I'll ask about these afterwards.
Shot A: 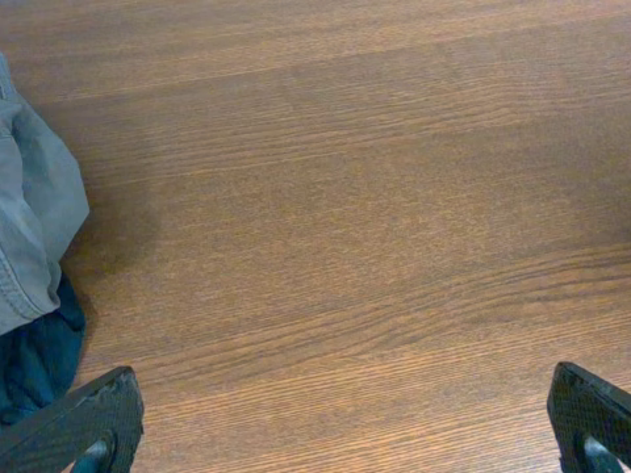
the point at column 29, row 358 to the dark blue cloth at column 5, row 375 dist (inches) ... 0.6
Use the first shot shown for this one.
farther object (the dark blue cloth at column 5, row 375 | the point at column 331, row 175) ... point at column 331, row 175
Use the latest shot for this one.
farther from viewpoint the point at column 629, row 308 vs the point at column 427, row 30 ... point at column 427, row 30
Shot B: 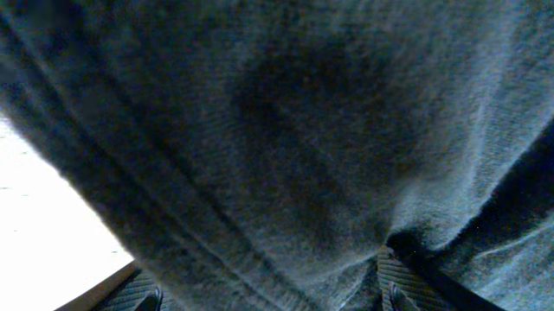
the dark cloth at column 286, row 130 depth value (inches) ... 2.6
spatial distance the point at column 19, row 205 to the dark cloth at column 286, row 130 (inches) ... 3.1
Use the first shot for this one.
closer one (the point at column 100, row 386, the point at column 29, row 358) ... point at column 100, row 386
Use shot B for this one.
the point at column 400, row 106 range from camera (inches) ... 2.6
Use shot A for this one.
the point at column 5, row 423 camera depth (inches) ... 11.3
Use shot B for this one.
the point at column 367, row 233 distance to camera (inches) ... 3.3
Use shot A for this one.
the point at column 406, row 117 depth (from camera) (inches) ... 15.0
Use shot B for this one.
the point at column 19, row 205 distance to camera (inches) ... 3.1
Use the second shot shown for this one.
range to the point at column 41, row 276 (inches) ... 3.7
